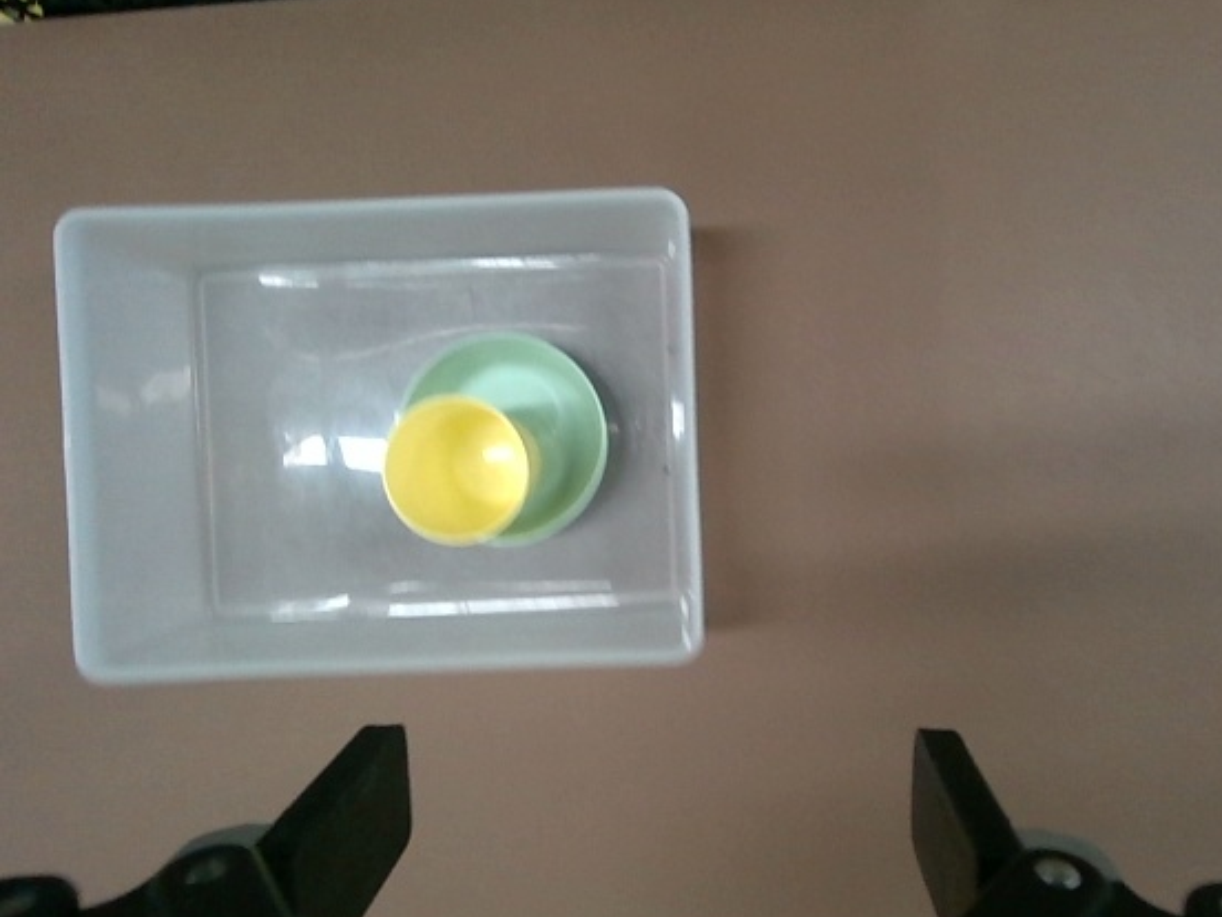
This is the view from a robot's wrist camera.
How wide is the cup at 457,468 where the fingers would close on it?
Roughly 7.5 cm.
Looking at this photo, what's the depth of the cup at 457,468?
Maybe 45.9 cm.
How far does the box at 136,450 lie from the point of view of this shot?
Its depth is about 48.2 cm.
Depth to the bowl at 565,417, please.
That's 53.6 cm.
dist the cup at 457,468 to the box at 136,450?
Estimated: 19.1 cm.
